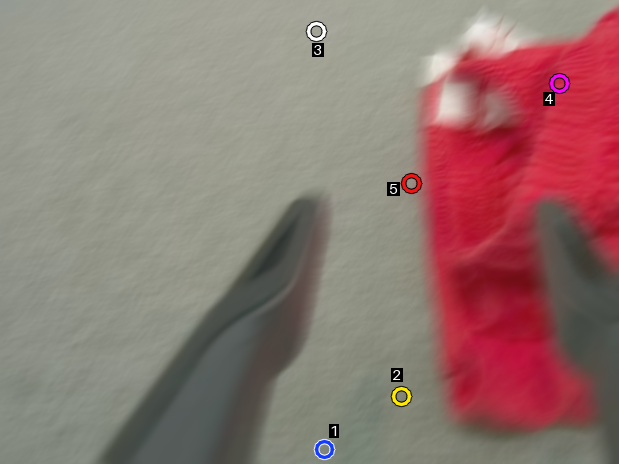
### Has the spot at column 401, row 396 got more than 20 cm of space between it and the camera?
No.

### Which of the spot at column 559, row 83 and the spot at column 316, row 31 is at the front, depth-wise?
The spot at column 559, row 83.

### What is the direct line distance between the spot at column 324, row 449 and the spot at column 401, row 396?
2.4 cm.

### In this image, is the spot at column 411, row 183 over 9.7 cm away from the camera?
Yes.

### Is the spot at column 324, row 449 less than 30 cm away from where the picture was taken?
Yes.

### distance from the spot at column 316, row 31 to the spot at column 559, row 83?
16.2 cm.

